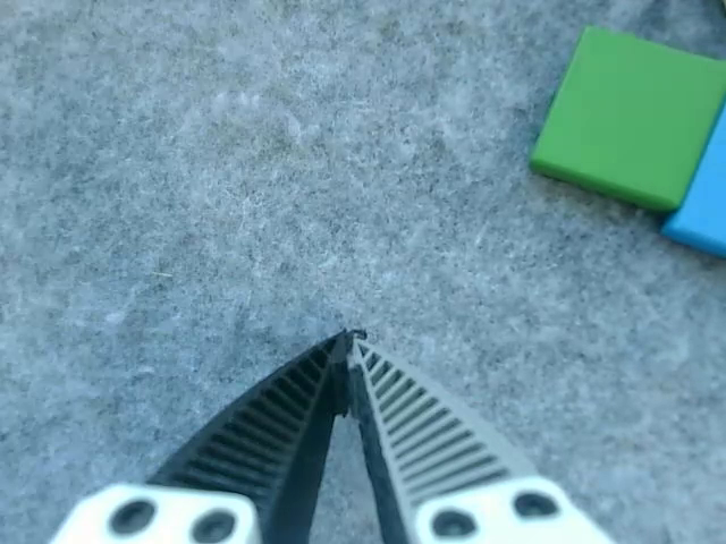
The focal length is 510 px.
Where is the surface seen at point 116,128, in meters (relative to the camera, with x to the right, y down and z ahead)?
(-0.070, -0.042, 0.148)

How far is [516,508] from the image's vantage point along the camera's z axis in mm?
72

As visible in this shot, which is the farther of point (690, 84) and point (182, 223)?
point (182, 223)

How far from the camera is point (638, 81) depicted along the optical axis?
0.391ft

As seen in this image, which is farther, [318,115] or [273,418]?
[318,115]

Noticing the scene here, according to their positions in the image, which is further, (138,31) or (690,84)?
(138,31)

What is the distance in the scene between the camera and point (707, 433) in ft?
0.39

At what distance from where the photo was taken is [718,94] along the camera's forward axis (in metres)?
0.12

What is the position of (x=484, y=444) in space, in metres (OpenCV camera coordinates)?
(0.020, 0.028, 0.084)

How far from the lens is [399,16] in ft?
0.46

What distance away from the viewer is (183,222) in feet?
0.47

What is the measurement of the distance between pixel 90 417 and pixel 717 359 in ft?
0.53

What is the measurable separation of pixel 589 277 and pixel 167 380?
4.45 inches

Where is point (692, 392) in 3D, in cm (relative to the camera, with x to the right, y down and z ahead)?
(7.8, 2.8, 12.1)

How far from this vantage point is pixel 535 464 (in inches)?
4.92

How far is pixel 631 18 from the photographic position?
0.13 m

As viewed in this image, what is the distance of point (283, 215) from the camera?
0.455 feet

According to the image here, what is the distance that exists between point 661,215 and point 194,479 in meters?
0.12

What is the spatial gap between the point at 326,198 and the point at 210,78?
49 millimetres

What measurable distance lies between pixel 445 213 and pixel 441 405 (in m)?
0.06

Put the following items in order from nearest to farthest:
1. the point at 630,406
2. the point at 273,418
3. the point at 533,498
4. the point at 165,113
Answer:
the point at 533,498, the point at 273,418, the point at 630,406, the point at 165,113

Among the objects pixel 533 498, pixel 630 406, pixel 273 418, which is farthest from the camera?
pixel 630 406

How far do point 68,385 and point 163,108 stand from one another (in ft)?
0.27
